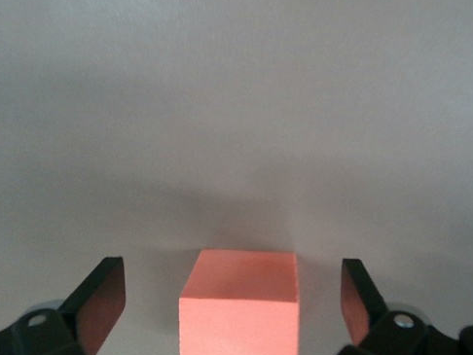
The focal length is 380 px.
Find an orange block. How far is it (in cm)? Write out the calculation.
Position in the image: (238, 300)
Edges: (179, 308), (298, 308)
Span in pixels = 298 - 179 = 119 px
Real span ≈ 6.1 cm
Distance = focal length * real span / span in pixels = 380 * 6.1 / 119 = 19.5 cm
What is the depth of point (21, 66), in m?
0.245
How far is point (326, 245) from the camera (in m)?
0.244
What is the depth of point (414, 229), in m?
0.238
